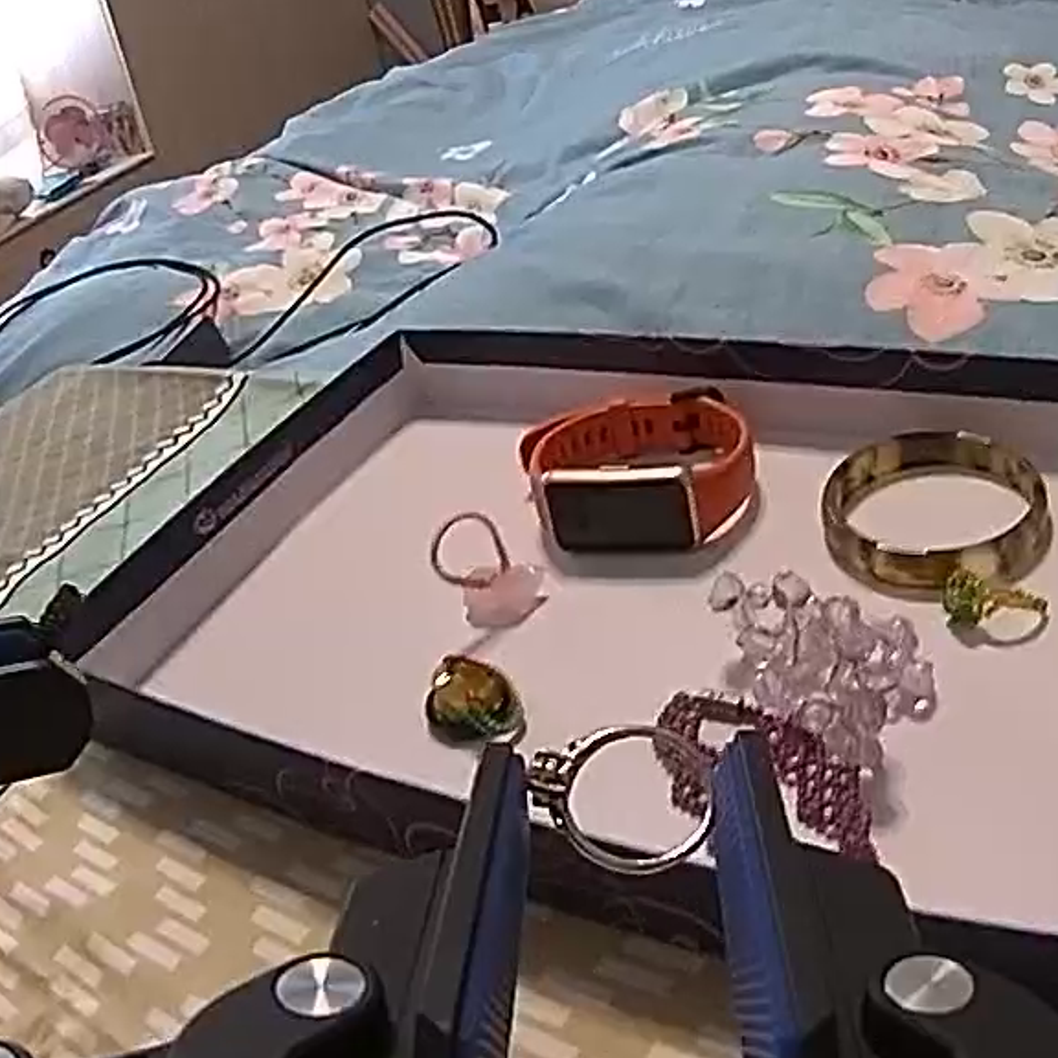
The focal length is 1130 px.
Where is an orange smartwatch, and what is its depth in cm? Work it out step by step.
Location: (632, 476)
Edge pixels: (531, 493), (754, 461)
Size in pixels = √((754 - 531)² + (493 - 461)²) = 225 px
True size ≈ 6.3 cm
Distance from the camera = focal length · true size / size in pixels = 1130 · 6.3 / 225 = 31.6 cm
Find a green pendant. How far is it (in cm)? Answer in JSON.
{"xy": [471, 708], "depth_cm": 26.5}
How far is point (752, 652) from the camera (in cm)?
26.8
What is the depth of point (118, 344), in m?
0.84
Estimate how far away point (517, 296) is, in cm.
62.4
